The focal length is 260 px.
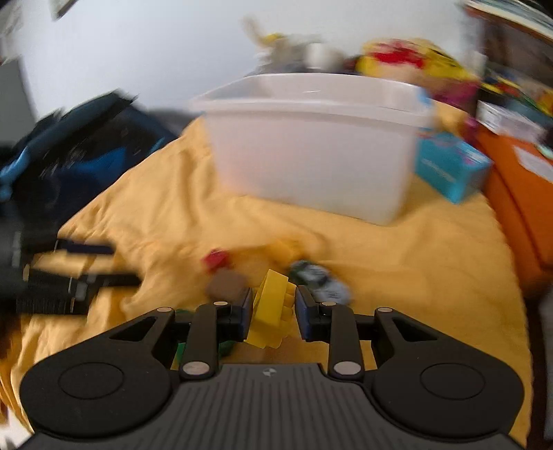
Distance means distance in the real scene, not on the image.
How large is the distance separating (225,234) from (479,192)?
0.385 metres

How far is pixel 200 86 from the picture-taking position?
0.847 meters

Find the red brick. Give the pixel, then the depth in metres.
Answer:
[216,260], 0.247 metres

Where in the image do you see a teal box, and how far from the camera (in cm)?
(449, 166), 29.2 cm

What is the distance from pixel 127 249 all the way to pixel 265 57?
1.840 ft

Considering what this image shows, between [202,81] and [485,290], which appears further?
[202,81]

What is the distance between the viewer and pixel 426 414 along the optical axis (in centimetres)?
3.6

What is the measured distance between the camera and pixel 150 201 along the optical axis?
1.177 ft

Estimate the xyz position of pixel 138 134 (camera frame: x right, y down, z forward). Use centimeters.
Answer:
(-47.3, -34.0, 75.9)

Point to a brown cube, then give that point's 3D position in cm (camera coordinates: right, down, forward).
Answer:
[228, 284], at (-3.8, 4.3, 21.1)

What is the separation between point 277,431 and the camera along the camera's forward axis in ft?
0.124

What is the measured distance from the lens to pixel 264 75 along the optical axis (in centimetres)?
37.1

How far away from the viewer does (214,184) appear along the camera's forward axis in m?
0.380

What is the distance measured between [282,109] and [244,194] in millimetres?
150

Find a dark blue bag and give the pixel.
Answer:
(86, 145)

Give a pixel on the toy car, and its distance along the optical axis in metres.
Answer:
(321,280), 0.215 metres

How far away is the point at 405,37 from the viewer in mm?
489

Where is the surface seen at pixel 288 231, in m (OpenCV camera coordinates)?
(0.015, -0.002, 0.290)

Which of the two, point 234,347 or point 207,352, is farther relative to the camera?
point 234,347

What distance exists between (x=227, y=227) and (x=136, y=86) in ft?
3.501

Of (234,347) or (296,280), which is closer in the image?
(234,347)

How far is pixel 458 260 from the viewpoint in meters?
0.223
